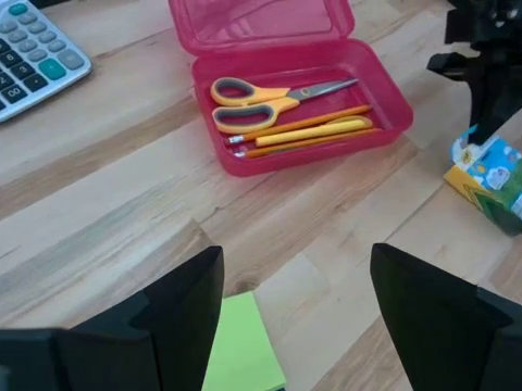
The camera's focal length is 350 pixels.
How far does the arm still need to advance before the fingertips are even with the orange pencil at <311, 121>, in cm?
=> 30.1 cm
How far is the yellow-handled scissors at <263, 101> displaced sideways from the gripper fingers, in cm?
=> left by 1.1 cm
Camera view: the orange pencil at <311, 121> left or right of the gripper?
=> right
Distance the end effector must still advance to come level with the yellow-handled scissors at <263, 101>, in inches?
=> 12.2 in
